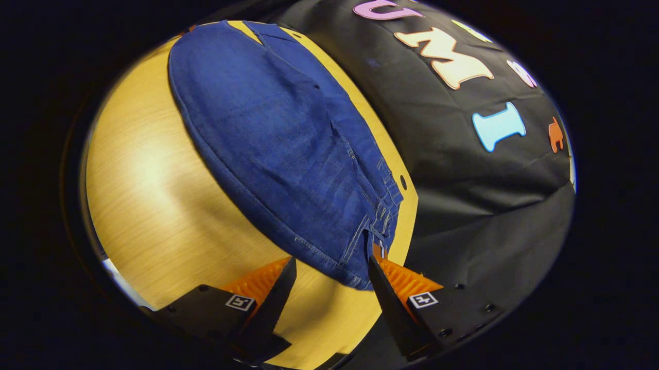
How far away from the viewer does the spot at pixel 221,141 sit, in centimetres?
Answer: I'd say 10.7 cm.
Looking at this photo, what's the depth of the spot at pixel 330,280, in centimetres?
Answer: Roughly 15.3 cm.
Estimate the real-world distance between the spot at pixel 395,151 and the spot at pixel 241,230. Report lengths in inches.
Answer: Approximately 24.1 in.
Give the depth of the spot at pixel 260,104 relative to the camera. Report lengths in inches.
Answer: I'd estimate 5.6 in.
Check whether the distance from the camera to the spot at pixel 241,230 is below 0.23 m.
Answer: Yes
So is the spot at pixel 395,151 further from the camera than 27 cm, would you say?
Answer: Yes
